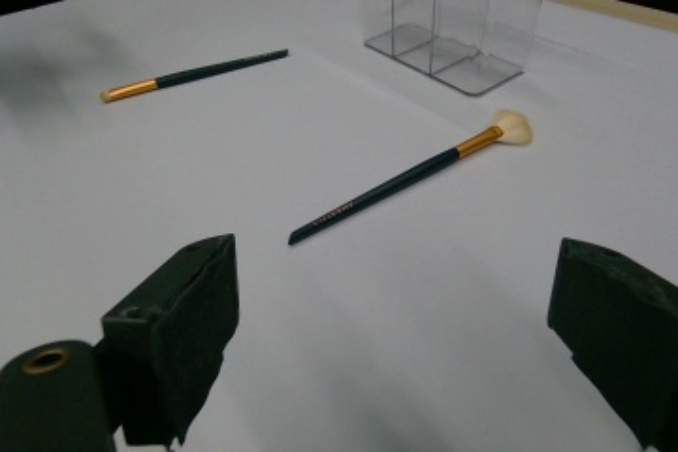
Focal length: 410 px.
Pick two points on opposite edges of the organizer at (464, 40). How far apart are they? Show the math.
Real span ≈ 12.4 cm
Opposite edges: (371, 48), (530, 48)
Span in pixels = 530 - 371 = 159 px
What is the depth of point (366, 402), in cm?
15.1
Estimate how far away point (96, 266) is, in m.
0.21
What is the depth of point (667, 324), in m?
0.07
